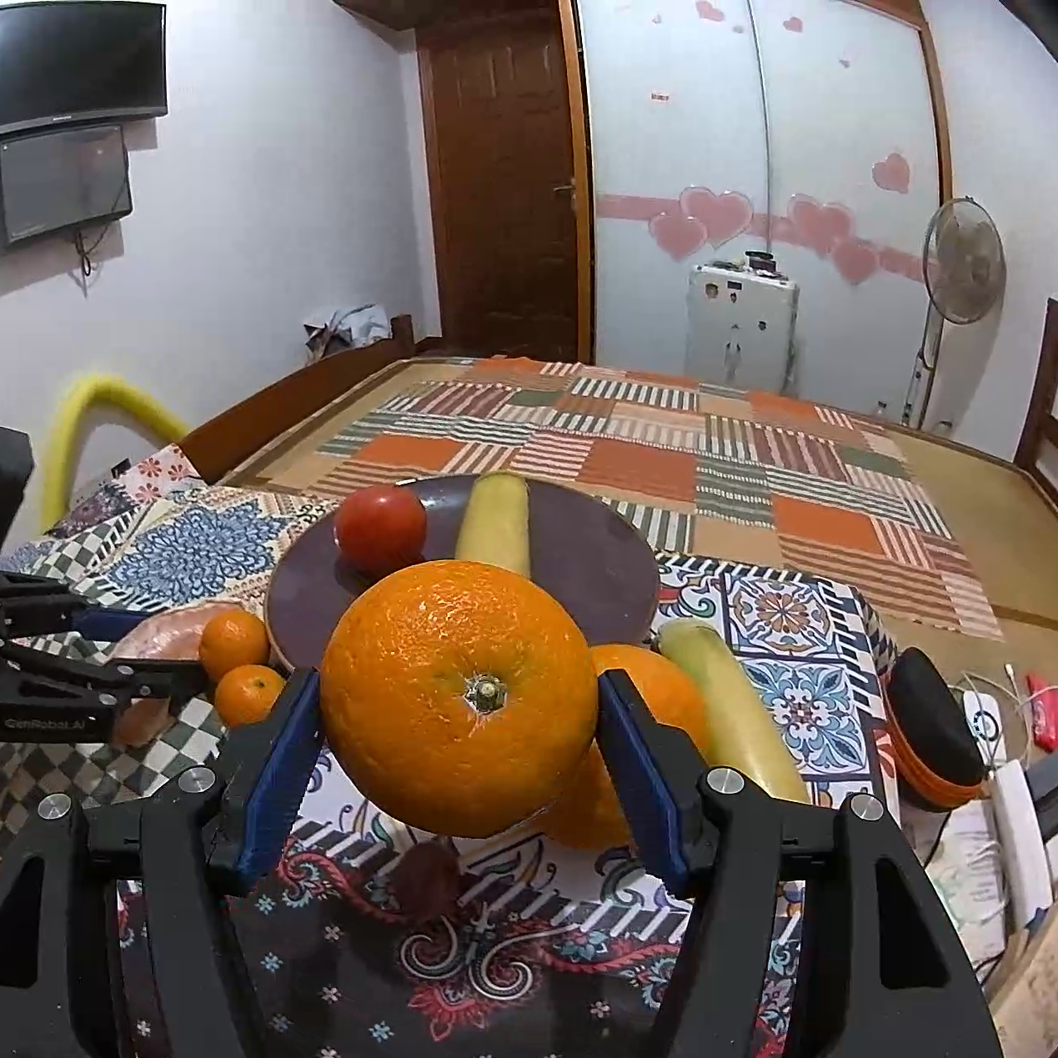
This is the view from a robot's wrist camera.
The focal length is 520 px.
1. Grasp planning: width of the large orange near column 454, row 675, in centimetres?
5.8 centimetres
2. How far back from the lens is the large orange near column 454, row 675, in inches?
3.8 inches
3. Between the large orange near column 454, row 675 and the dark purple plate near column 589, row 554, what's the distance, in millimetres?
186 millimetres
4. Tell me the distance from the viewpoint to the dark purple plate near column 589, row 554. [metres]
0.268 metres
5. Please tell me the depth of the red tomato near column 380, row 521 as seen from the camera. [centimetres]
25.6 centimetres
